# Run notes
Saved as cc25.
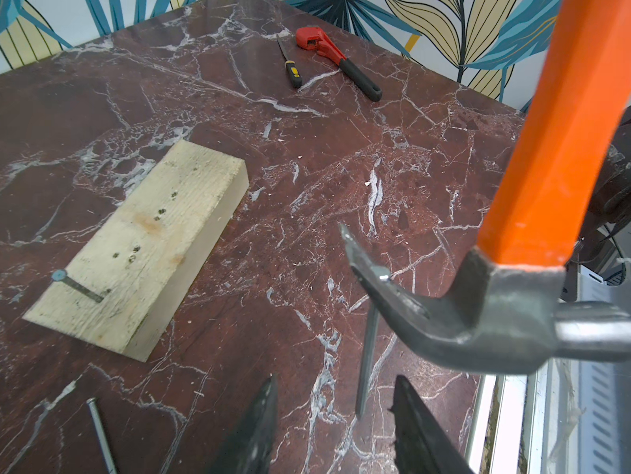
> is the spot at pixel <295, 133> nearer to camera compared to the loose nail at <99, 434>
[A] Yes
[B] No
B
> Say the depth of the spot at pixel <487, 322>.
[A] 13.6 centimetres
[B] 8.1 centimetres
B
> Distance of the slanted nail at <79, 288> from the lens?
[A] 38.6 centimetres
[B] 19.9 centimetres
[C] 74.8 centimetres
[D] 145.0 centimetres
B
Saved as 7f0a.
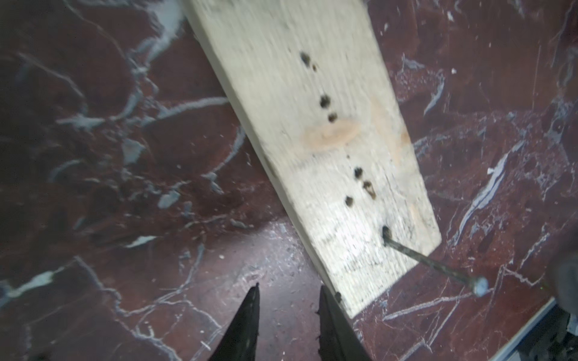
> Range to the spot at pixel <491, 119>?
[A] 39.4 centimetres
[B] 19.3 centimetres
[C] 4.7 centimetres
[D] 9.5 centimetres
B
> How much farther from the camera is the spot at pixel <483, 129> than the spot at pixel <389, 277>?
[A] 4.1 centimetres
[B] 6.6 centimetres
B
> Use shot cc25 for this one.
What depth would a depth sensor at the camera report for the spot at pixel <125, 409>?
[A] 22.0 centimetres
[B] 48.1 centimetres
A
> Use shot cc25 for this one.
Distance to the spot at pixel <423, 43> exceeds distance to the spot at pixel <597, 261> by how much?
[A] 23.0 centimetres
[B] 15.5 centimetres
A
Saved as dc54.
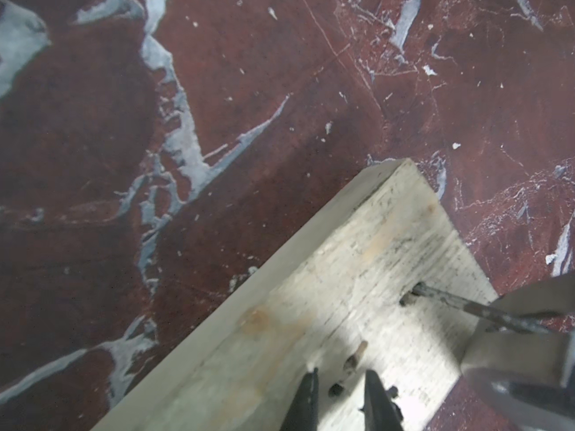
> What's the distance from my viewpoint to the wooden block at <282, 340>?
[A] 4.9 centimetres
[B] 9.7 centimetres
B
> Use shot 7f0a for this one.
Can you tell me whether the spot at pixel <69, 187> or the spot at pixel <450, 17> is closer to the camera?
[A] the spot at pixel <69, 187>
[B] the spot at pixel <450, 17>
A
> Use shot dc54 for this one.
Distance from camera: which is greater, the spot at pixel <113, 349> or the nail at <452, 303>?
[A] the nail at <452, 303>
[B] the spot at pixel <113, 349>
B
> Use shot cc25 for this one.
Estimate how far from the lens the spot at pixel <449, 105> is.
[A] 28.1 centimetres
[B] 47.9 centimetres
B
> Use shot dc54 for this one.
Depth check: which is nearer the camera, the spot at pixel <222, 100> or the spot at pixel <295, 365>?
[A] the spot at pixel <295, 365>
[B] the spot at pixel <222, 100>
A
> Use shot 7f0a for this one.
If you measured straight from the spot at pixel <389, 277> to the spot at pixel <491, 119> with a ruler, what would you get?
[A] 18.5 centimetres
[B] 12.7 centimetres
A
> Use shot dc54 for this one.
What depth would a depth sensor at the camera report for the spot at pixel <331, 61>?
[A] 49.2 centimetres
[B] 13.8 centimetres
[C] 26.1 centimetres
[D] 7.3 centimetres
B
